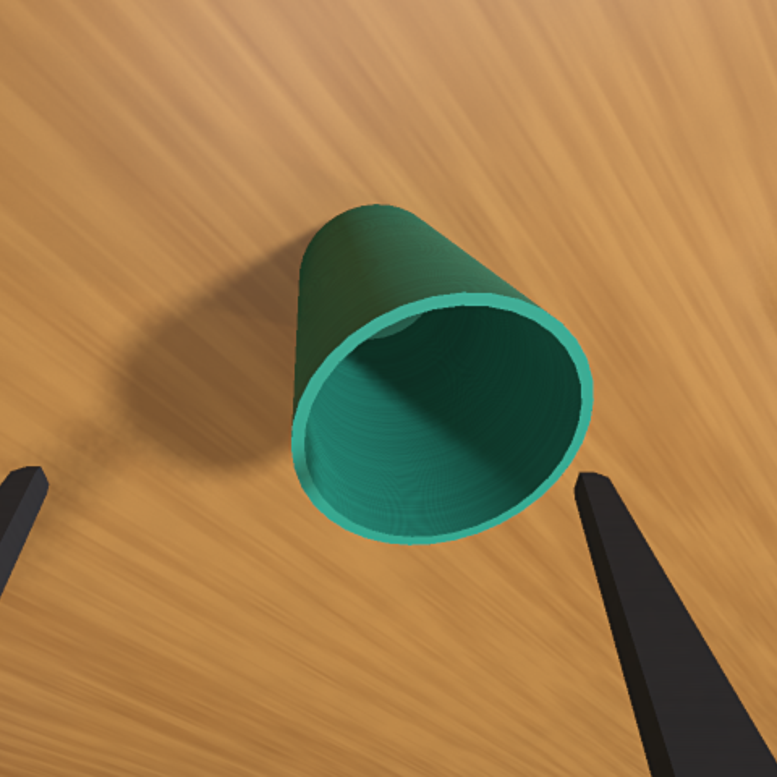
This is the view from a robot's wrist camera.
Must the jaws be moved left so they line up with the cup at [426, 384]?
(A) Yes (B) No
B
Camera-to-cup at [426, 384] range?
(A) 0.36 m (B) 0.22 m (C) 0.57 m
B
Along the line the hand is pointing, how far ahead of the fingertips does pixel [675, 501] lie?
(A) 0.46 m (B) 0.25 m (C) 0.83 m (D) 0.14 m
D
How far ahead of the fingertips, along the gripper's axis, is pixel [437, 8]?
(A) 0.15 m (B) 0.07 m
A
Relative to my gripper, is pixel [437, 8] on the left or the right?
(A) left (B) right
B
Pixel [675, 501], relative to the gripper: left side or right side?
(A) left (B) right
B
